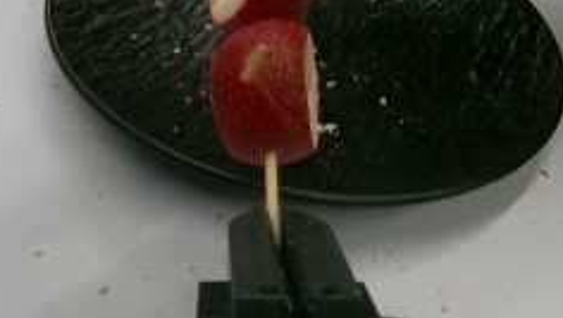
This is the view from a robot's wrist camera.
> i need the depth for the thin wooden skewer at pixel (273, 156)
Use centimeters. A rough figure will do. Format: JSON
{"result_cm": 10}
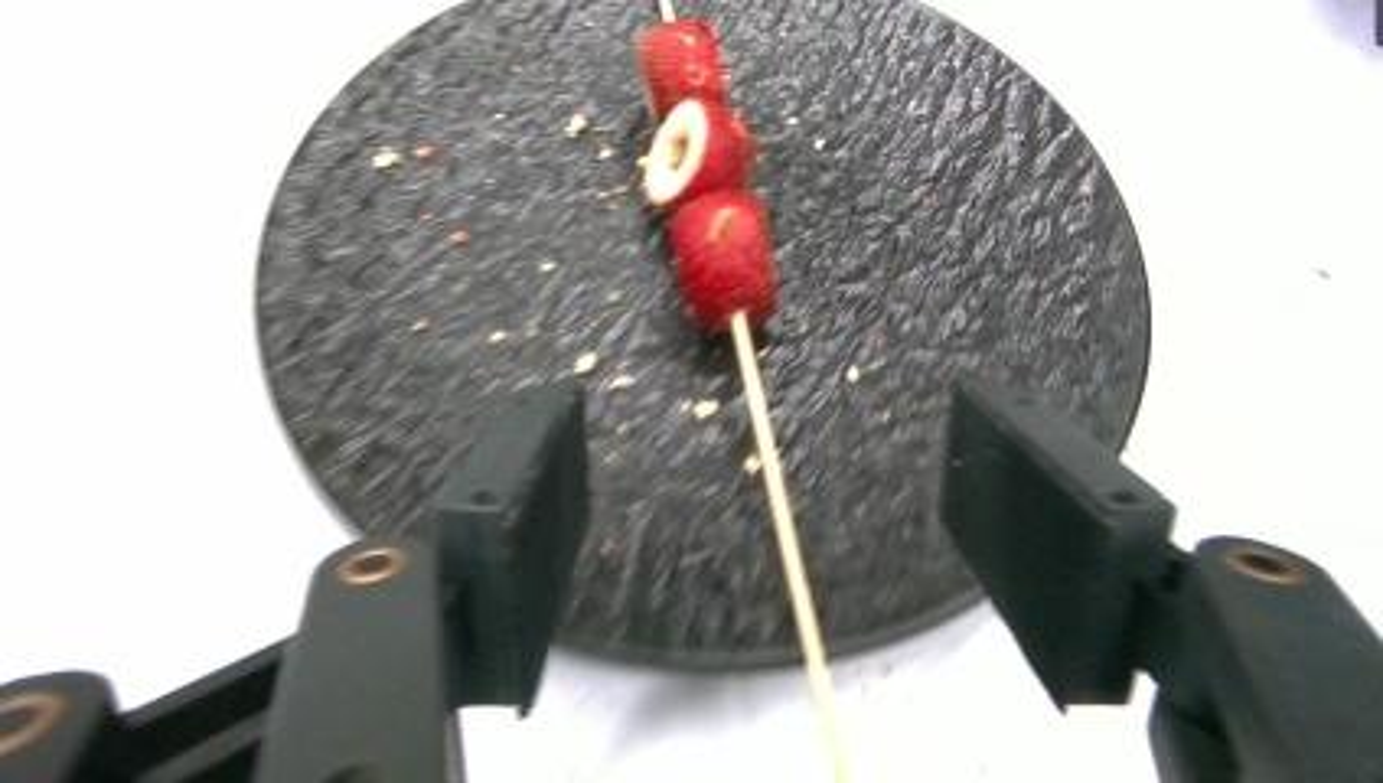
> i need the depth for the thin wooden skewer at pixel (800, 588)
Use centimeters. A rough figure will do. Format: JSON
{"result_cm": 13}
